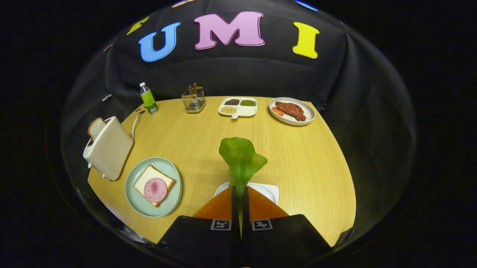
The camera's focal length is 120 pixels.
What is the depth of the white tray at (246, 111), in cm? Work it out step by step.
Physical size ≈ 16.8 cm
Edges: (218, 107), (257, 107)
Size in pixels = 257 - 218 = 39 px
Distance from the camera = focal length × physical size / size in pixels = 120 × 16.8 / 39 = 51.7 cm
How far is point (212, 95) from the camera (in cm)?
68.4
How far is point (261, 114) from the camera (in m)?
0.48
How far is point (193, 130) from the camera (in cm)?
43.2
